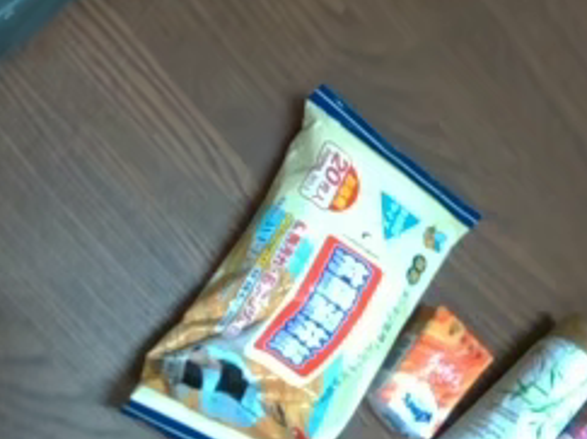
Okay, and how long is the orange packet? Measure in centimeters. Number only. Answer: 8.0
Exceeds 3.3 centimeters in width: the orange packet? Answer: yes
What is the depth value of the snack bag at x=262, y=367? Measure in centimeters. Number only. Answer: 46.7
